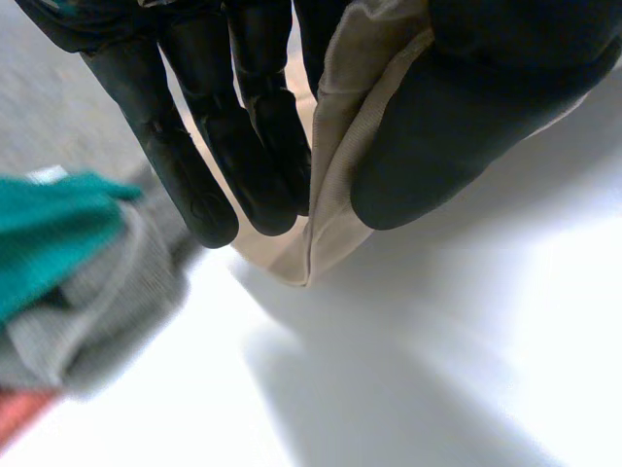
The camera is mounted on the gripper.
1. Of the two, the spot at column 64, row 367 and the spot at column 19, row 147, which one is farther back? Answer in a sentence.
Out of the spot at column 64, row 367 and the spot at column 19, row 147, the one further from the camera is the spot at column 19, row 147.
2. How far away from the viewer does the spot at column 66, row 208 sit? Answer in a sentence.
The distance between the lens and the spot at column 66, row 208 is 257 millimetres.
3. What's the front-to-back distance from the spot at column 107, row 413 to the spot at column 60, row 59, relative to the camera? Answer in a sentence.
Depth-wise, the spot at column 60, row 59 exceeds the spot at column 107, row 413 by 350 millimetres.
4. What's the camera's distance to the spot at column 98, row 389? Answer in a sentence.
In camera coordinates, the spot at column 98, row 389 has a depth of 240 millimetres.
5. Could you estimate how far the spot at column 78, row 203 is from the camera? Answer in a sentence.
Looking through the camera, the spot at column 78, row 203 is about 260 millimetres away.
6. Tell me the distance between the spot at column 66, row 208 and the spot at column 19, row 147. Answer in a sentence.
Measured in 3D, the distance from the spot at column 66, row 208 to the spot at column 19, row 147 is 442 millimetres.
